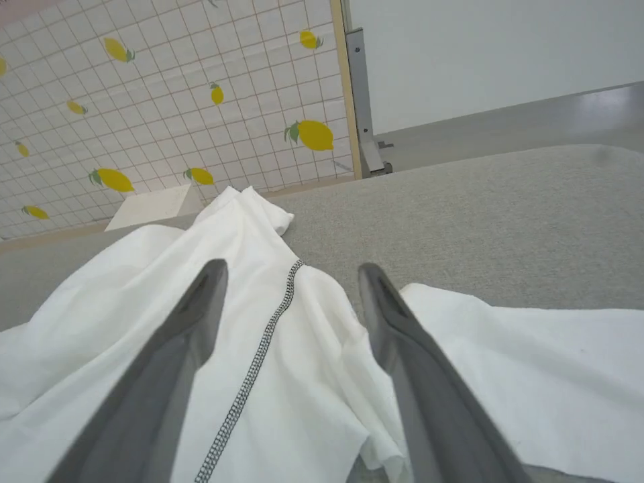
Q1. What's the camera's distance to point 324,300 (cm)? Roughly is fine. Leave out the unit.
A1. 25

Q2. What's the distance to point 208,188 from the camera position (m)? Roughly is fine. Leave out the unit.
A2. 0.93

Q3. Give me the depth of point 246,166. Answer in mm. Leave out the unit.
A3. 888

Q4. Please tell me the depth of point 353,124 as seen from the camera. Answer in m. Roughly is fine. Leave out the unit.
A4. 0.82

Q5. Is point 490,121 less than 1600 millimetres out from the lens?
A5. Yes.

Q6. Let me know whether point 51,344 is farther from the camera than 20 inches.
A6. No.

